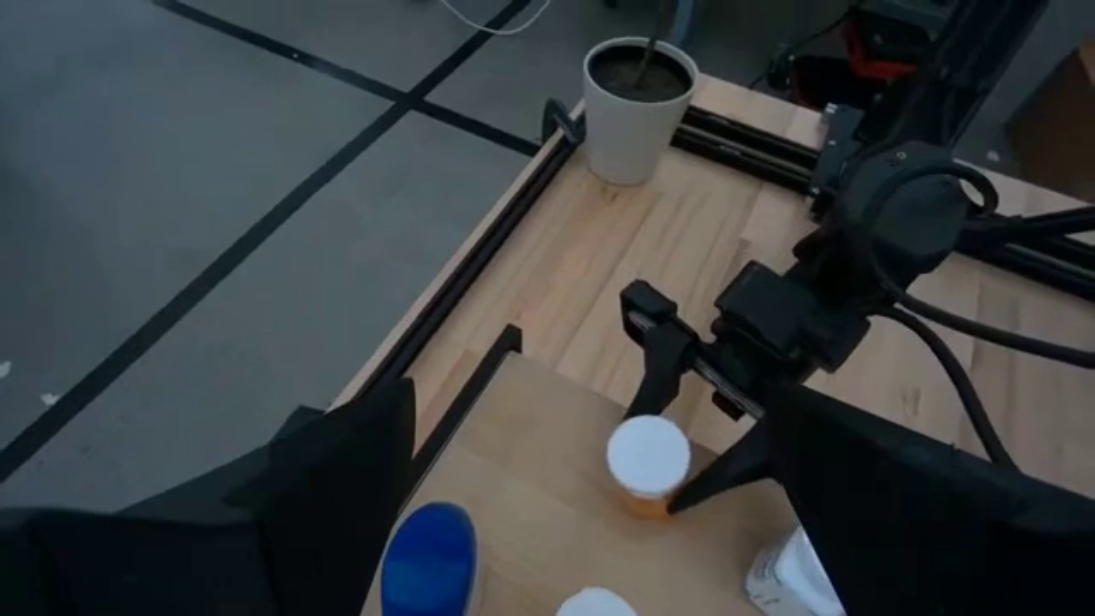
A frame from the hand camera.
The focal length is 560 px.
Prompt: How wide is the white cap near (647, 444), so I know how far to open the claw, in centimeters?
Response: 4.4 cm, roughly.

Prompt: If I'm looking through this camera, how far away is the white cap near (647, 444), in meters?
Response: I'd estimate 0.307 m.

